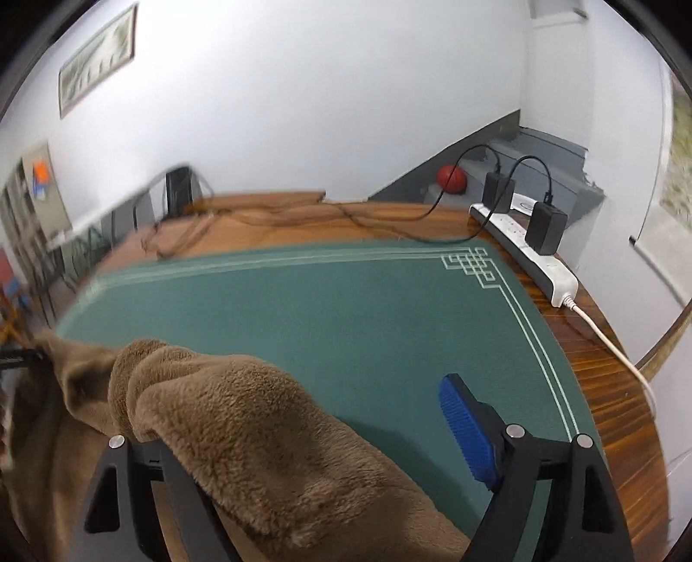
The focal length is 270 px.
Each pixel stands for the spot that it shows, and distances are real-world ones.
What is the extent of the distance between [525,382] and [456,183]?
170.9cm

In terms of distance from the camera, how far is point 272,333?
10.02 inches

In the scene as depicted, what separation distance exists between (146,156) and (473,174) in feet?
7.948

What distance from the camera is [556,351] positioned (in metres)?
0.210

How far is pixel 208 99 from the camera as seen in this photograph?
3.975 feet

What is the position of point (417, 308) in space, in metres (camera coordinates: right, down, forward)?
(0.069, 0.005, 0.269)

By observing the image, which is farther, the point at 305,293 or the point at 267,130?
the point at 267,130

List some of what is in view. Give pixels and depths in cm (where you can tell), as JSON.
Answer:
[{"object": "white power strip", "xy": [532, 255], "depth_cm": 29.9}, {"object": "wooden table", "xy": [606, 389]}, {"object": "red ball", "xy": [452, 178], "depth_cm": 154.4}]

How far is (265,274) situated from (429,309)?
0.203 meters

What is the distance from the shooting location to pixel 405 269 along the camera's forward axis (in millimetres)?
321

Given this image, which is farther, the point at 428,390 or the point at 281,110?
the point at 281,110

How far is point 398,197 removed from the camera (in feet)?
5.839

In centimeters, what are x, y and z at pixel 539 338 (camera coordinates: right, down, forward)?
(19.7, 3.6, 22.5)

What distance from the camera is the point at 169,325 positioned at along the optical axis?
26.6 centimetres

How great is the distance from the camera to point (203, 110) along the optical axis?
126.2cm

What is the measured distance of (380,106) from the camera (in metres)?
1.360

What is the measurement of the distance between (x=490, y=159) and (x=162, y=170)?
8.001 ft

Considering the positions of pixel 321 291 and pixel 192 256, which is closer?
pixel 321 291
